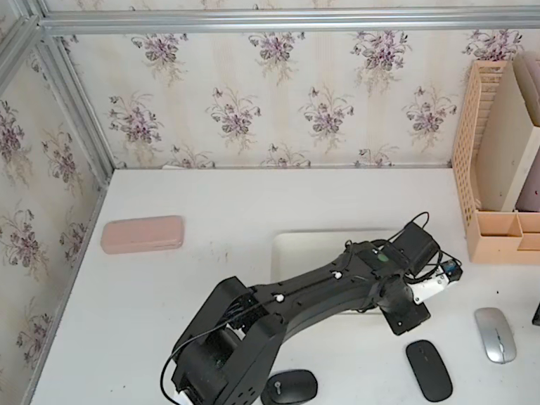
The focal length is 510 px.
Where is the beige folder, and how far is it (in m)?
(511, 125), 1.025 m
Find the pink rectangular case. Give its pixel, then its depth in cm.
(166, 233), 109.0 cm
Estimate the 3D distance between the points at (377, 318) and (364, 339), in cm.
4.8
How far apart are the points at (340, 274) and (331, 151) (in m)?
0.652
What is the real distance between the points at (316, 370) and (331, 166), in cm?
52.9
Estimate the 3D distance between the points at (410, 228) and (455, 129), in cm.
51.8
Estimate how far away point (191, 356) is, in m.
0.549
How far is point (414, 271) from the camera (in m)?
0.763
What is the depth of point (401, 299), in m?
0.787
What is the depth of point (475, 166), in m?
1.233
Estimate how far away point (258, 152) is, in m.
1.235
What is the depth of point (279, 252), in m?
1.026
